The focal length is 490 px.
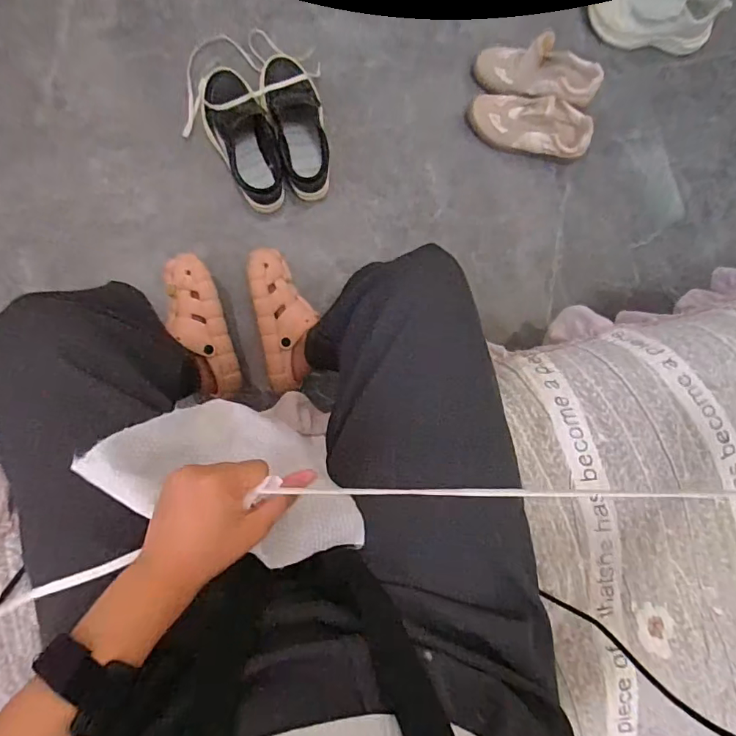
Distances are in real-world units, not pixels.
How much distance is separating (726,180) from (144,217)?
110.6 cm

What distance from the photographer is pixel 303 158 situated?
2.892 feet

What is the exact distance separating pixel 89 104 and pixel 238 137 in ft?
0.818

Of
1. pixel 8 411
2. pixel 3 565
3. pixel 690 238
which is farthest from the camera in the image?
pixel 690 238

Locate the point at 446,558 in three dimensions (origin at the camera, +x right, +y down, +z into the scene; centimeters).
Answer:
(6.3, 15.2, 39.1)

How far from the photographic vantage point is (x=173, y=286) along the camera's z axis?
0.767m

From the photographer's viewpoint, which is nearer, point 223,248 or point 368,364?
point 368,364

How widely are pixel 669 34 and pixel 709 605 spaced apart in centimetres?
99.9

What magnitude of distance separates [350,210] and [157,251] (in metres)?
0.353

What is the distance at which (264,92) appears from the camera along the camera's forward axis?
860 mm

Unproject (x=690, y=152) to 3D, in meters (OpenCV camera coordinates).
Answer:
(0.648, -0.433, 0.980)

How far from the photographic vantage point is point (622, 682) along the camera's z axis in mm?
477

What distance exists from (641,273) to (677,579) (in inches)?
25.32

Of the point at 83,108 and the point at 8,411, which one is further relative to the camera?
the point at 83,108

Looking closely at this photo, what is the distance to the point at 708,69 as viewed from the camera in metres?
0.939

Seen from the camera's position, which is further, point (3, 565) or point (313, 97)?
point (313, 97)

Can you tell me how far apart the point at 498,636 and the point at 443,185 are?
0.762 m

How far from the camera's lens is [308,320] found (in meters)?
0.789

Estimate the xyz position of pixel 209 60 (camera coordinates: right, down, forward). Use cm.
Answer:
(-28.4, -54.9, 87.2)

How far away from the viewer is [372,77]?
0.903m

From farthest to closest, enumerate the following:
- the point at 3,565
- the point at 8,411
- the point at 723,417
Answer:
the point at 723,417 → the point at 3,565 → the point at 8,411

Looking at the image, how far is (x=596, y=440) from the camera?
492 mm

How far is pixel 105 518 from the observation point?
0.427 meters
